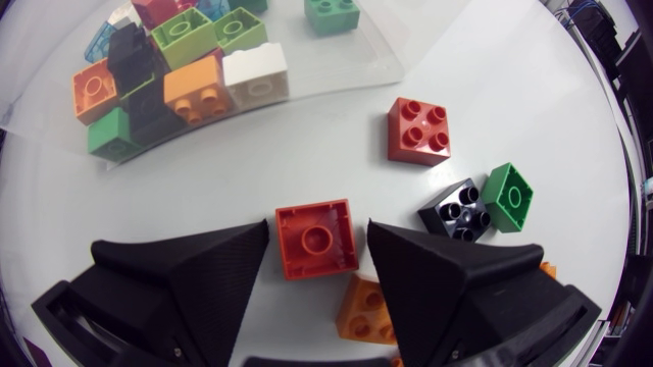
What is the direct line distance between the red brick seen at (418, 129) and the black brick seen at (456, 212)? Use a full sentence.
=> In the real scene, the red brick seen at (418, 129) and the black brick seen at (456, 212) are separated by 47 millimetres, point to point.
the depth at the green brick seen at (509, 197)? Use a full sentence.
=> The green brick seen at (509, 197) appears at a camera distance of 102 millimetres.
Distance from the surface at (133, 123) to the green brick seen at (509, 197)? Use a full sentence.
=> The estimated distance from the surface at (133, 123) to the green brick seen at (509, 197) is 215 millimetres.
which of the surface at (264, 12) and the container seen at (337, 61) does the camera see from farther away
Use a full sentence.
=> Comparing the container seen at (337, 61) and the surface at (264, 12), the more distant object is the container seen at (337, 61).
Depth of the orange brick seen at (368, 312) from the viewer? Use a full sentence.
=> The camera is separated from the orange brick seen at (368, 312) by 88 millimetres.
